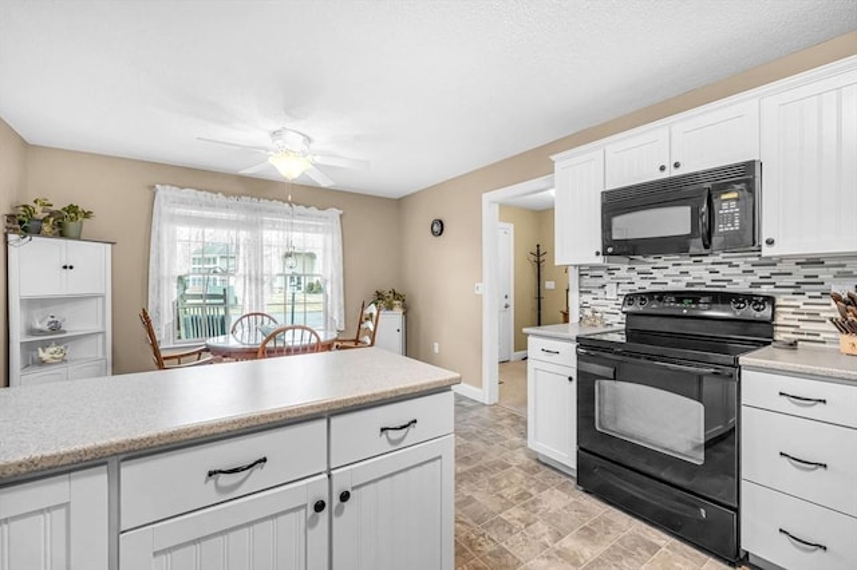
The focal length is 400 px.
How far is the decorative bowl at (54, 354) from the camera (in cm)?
317.2
